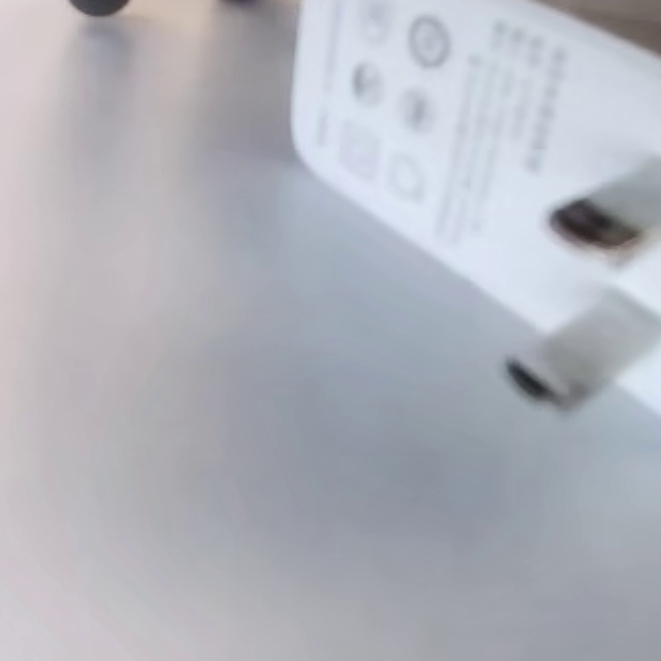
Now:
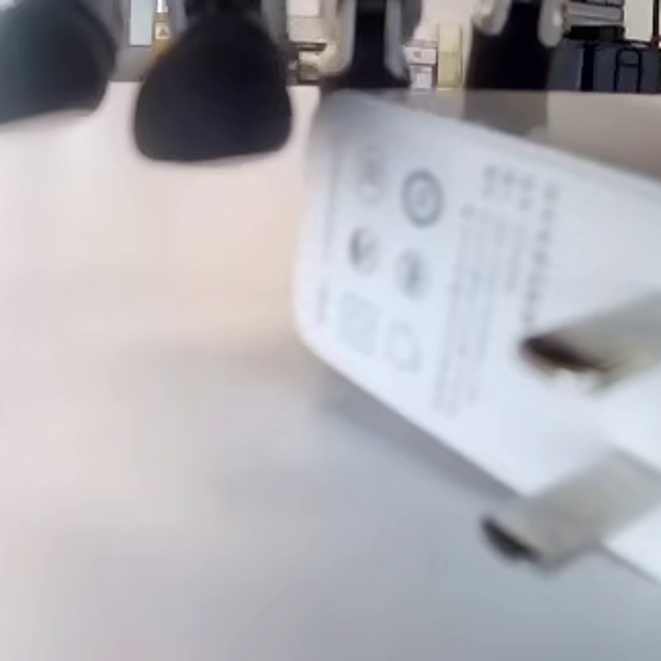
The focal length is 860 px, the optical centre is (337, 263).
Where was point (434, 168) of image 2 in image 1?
[442, 17]
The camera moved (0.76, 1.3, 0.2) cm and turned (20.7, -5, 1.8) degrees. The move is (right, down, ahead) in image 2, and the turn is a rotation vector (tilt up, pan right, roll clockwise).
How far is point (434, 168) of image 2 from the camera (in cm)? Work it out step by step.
Same point in image 1: (442, 17)
Lens distortion: too large to triangulate
Depth by eye ≈ 7.1 cm
